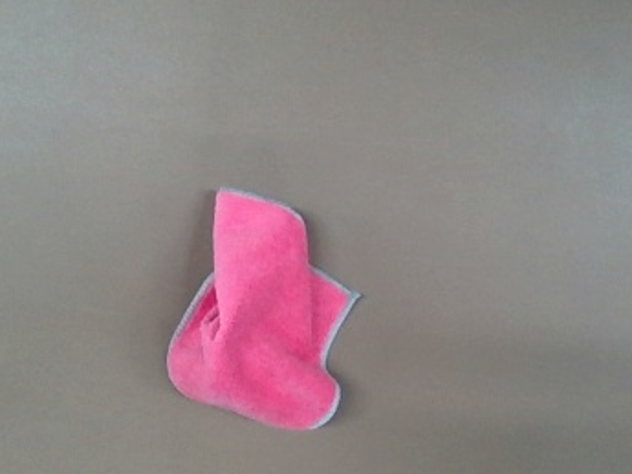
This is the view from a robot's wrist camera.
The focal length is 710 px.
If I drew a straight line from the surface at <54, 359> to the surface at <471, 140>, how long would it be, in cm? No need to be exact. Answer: 39 cm
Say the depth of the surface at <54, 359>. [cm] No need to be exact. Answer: 58 cm
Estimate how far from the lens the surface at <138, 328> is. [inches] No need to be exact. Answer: 23 in
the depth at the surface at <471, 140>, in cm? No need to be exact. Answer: 58 cm
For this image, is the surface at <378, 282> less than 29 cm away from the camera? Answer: no
